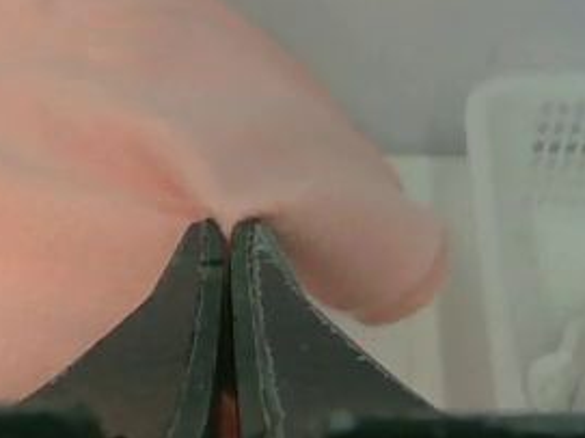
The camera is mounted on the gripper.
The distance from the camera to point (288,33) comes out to 62.7cm.
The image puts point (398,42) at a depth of 62.8cm.
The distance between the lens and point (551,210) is 64.6cm.
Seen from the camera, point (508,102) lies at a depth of 57.7cm.
